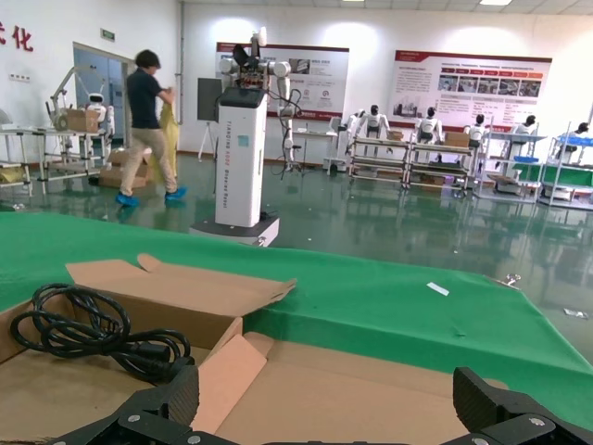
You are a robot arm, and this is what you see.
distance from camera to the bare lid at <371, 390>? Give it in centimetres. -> 39.7 cm
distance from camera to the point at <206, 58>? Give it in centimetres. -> 659.1 cm
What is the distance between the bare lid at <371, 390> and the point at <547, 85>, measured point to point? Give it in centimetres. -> 692.1 cm
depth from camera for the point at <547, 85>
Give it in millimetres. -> 5649 mm
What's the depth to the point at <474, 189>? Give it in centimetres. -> 567.6 cm
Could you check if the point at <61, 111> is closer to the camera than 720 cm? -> Yes
